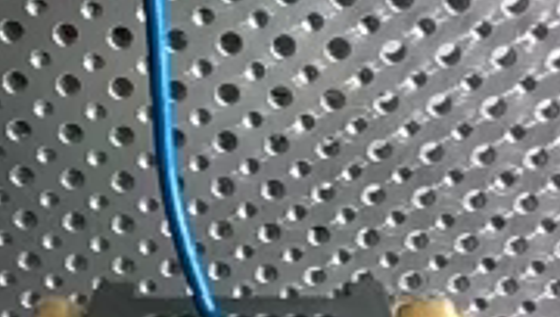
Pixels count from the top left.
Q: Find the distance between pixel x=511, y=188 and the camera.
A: roughly 37.2 cm
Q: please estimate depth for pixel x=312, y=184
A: roughly 36.9 cm
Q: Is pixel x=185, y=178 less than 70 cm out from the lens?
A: yep
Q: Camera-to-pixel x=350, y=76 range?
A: roughly 34.9 cm
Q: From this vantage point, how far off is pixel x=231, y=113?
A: roughly 35.5 cm
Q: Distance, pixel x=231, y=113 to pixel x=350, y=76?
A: roughly 4.6 cm
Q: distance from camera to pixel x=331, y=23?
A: roughly 34.0 cm
